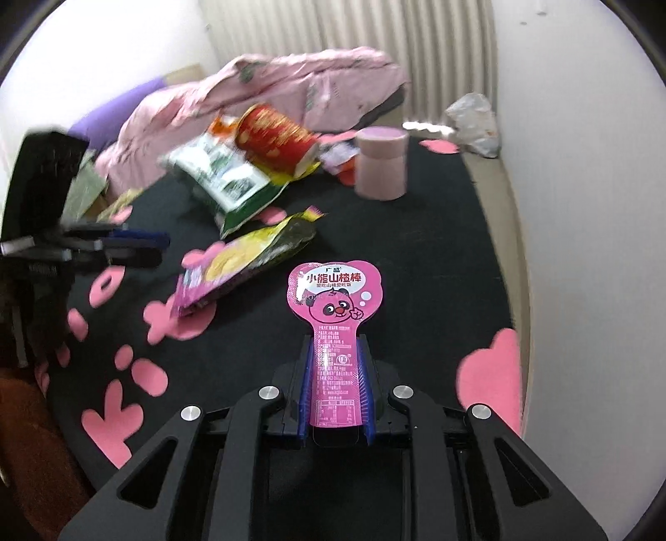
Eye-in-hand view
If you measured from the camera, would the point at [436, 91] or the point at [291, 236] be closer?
the point at [291, 236]
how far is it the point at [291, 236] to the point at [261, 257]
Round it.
approx. 1 inch
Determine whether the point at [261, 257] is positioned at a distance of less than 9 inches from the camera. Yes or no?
yes
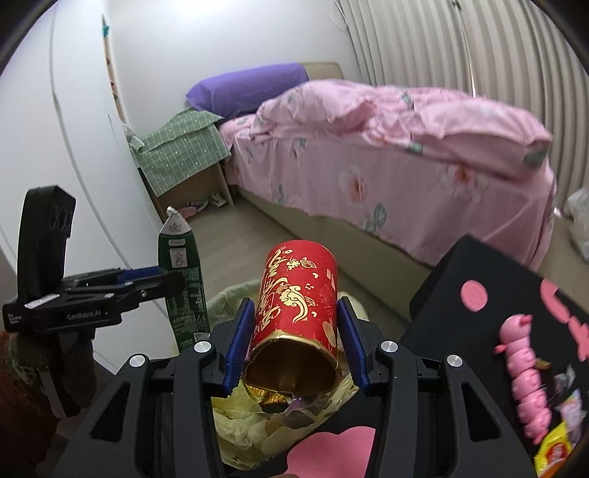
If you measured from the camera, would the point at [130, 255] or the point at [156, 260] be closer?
the point at [130, 255]
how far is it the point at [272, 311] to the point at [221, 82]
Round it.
approx. 79 inches
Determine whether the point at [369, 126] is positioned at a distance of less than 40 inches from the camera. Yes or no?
yes
